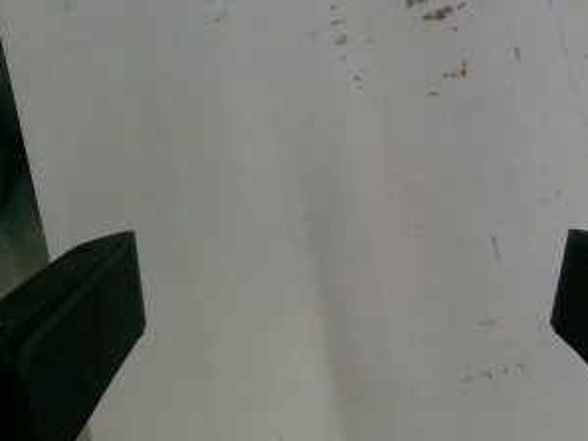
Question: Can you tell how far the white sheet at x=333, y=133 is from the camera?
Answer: 23.3 centimeters

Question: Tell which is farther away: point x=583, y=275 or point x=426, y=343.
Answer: Point x=426, y=343

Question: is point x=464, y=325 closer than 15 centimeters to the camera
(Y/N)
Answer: N

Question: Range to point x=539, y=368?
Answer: 22.4 centimeters

